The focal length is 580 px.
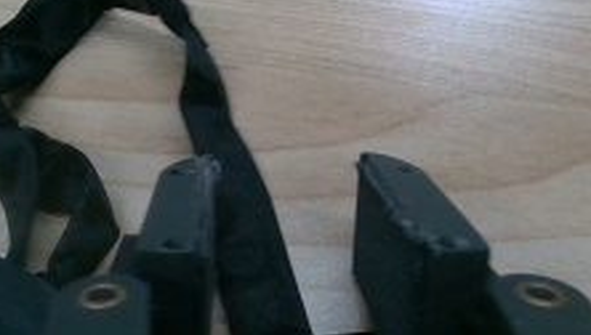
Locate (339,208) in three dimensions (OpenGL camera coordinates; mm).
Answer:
(9, -8, -120)

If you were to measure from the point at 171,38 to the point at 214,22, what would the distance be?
0.47 inches

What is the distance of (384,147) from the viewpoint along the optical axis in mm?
127

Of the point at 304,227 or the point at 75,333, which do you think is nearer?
the point at 75,333

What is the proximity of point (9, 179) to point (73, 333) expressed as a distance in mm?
55

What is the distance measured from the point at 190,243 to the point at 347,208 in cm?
5.3

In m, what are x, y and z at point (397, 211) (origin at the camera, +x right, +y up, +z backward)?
(0.014, -0.006, -0.080)

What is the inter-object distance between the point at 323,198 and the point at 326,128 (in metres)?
0.018

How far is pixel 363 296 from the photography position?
9.4 cm

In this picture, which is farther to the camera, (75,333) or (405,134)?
(405,134)

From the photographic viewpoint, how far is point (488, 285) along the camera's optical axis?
0.238 ft

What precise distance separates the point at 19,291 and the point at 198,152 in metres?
0.047

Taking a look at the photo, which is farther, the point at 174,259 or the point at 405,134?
the point at 405,134

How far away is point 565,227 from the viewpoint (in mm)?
117

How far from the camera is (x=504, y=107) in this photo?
0.132 meters

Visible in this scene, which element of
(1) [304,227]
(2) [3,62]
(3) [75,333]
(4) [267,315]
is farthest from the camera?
(2) [3,62]

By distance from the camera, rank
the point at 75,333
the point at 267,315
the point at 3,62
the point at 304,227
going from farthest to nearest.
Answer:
the point at 3,62
the point at 304,227
the point at 267,315
the point at 75,333

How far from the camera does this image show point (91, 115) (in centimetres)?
13.4

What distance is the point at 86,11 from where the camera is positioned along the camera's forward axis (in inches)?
5.83

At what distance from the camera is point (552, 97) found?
5.25 inches

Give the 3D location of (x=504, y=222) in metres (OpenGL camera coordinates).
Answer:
(0.041, -0.011, -0.117)

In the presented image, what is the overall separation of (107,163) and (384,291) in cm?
7.1

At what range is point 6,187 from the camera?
4.07 inches
